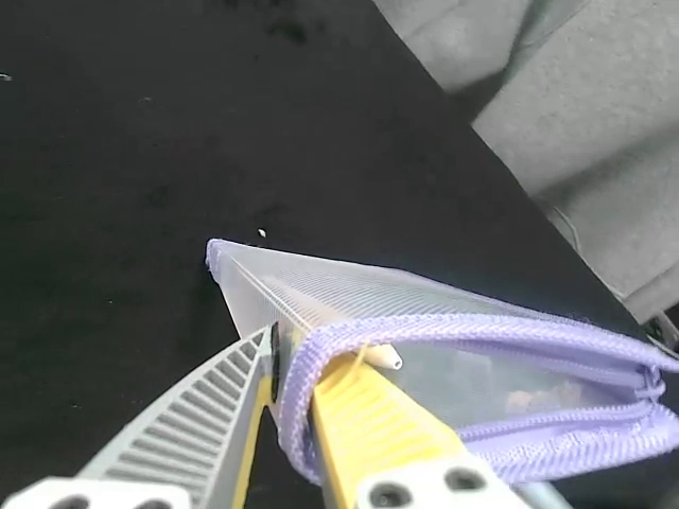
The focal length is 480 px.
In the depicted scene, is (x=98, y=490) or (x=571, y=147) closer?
(x=98, y=490)

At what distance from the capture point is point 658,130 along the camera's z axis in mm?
500

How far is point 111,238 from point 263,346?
0.629 feet

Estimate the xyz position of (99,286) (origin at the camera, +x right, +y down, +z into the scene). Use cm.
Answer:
(-12.6, 2.2, 26.6)

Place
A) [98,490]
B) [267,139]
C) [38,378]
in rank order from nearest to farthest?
[98,490] < [38,378] < [267,139]

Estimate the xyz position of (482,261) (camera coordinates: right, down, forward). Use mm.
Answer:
(126, 11, 390)

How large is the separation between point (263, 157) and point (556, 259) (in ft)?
0.885

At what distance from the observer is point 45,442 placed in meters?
0.228

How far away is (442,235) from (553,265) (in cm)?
11.2

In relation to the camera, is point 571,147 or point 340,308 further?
point 571,147

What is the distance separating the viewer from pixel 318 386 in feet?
0.347

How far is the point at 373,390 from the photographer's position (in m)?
0.101

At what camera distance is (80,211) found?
10.96 inches

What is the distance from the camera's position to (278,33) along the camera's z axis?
0.404 meters

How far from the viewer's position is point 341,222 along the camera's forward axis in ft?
1.151

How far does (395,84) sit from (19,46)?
290 millimetres

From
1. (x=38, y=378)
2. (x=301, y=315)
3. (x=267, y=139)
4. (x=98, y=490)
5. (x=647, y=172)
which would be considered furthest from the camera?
(x=647, y=172)

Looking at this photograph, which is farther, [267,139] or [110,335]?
[267,139]

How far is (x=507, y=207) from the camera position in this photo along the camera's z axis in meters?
0.428

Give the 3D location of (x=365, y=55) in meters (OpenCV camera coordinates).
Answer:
(0.035, -0.174, 0.437)

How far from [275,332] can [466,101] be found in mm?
559

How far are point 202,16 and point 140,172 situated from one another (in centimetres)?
15.3

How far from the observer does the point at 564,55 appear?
19.79 inches
